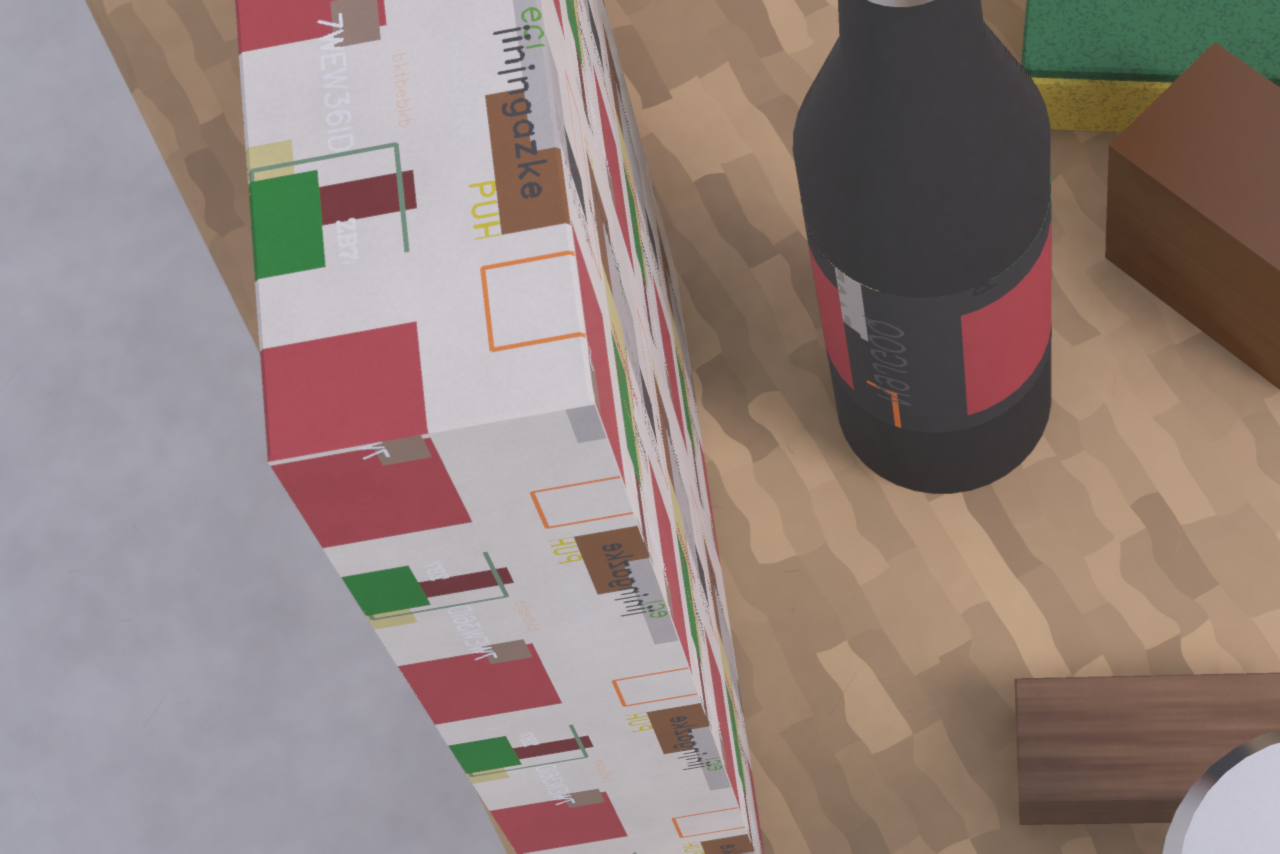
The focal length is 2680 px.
Where along the depth axis is pixel (499, 482), counting from the camera? -> Looks like 449 mm.
Is pixel (554, 268) at a shallower depth than pixel (1040, 329)? Reply YES or NO. -> YES
What's the depth of pixel (752, 691) in this frame? -> About 719 mm from the camera.
Checking: how far is pixel (673, 323) from my camera right now? -> Its depth is about 711 mm.
Find the distance between pixel (554, 268) and pixel (1254, 164). -> Around 314 mm.
What distance separates pixel (1158, 447) from the camera? -> About 732 mm.
How far is pixel (1254, 164) from where the picture was taken? -> Around 696 mm.
